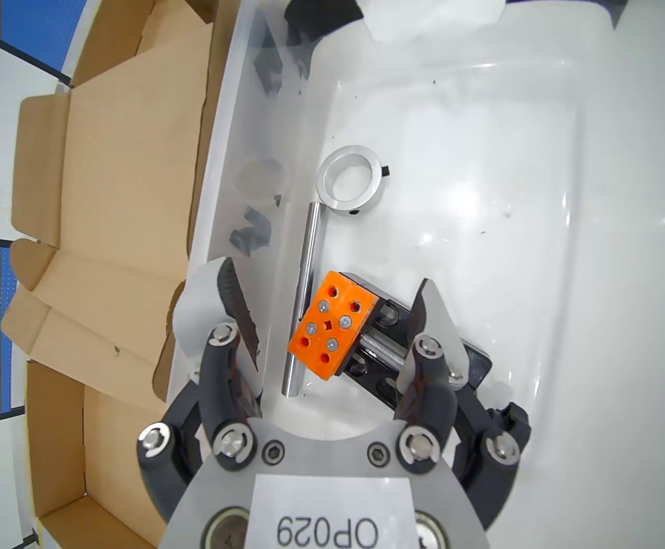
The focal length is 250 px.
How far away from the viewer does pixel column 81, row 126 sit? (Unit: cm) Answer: 26.9 cm
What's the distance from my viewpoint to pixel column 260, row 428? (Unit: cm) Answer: 6.5 cm
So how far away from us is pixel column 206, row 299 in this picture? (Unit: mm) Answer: 98 mm
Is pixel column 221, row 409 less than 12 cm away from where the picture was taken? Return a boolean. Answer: true
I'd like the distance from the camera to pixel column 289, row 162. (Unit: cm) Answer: 17.7 cm
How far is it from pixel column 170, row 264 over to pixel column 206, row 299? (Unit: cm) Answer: 13.4 cm
